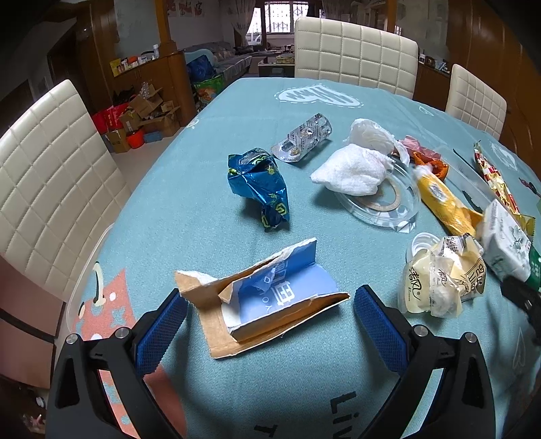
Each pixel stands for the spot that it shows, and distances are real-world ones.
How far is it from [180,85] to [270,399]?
7.587 feet

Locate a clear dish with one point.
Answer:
(389, 209)

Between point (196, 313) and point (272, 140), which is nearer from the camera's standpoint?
point (196, 313)

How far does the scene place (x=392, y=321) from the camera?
7.3cm

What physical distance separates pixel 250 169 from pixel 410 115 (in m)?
0.392

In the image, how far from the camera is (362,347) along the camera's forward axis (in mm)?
100

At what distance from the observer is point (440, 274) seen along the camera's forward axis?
0.089 m

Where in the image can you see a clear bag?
(440, 280)

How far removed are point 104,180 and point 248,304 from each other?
0.554 meters

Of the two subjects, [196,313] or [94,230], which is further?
[94,230]

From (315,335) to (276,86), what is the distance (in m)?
0.452

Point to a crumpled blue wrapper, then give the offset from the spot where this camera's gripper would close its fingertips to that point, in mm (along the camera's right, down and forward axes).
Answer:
(262, 184), offset (-5, -64, 4)

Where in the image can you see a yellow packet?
[443, 203]

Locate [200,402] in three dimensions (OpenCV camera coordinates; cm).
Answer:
(-4.0, 9.8, 8.3)

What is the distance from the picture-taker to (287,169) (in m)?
0.192

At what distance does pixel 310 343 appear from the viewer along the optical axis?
10.5cm

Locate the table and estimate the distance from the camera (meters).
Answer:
(189, 203), 0.172 meters

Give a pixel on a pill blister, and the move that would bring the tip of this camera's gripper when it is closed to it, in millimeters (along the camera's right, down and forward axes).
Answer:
[303,138], offset (32, -123, 57)

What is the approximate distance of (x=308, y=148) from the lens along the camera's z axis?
19.1 centimetres

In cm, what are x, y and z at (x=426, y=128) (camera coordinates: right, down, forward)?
(29.5, -19.2, 27.6)

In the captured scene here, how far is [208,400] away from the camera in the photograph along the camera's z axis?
3.31 inches

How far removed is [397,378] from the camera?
84mm

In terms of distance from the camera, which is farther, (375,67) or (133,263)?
(375,67)
